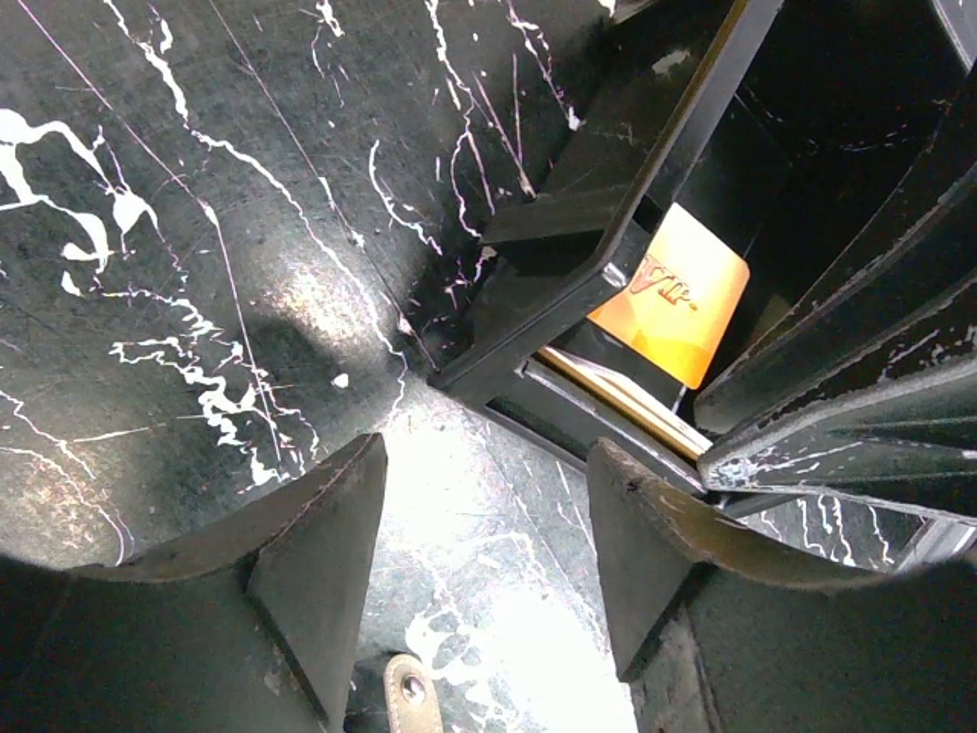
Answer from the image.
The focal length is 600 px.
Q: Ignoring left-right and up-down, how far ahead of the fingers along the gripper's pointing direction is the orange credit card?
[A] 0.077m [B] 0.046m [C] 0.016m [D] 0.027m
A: A
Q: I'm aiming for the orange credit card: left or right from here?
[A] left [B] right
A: B
